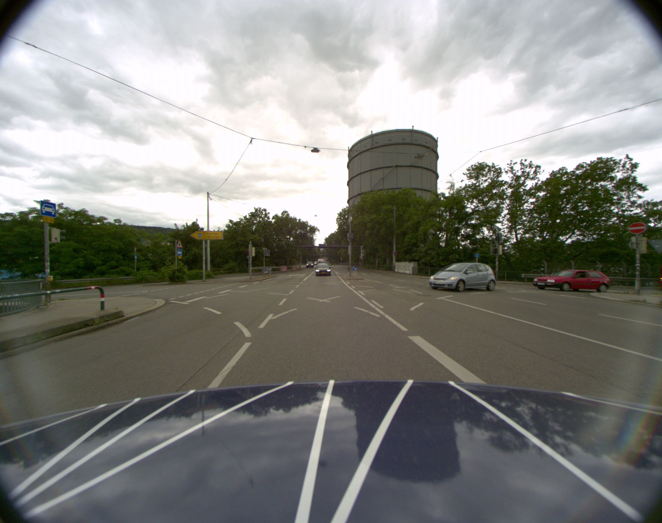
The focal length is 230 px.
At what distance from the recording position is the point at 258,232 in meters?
42.6

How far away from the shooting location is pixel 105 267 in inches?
910

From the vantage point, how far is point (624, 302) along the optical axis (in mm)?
9785

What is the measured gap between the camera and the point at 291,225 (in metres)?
52.4

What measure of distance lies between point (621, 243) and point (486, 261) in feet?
40.2

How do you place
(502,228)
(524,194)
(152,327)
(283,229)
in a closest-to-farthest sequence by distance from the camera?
(152,327), (524,194), (502,228), (283,229)

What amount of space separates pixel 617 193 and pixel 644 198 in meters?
6.38

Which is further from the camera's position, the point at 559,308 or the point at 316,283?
the point at 316,283

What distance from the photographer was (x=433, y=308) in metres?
8.05

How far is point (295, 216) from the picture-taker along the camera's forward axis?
59762 mm

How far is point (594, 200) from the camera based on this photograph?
899 inches

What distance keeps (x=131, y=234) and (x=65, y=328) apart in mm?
28384

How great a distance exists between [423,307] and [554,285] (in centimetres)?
1307

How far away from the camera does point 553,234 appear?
24889mm

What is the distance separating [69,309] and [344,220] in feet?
178

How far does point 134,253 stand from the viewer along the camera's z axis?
25645 mm

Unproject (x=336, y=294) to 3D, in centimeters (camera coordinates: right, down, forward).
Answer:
(21, 152, 1164)

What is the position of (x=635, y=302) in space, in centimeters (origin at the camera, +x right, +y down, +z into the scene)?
(1242, 157, 953)

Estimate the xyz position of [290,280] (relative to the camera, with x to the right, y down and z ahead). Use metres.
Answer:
(-3.96, 1.56, 21.92)

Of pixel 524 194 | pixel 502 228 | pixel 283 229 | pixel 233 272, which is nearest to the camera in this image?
pixel 524 194

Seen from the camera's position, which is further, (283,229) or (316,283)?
(283,229)

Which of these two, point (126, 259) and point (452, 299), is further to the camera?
point (126, 259)

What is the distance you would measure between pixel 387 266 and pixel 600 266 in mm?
25517
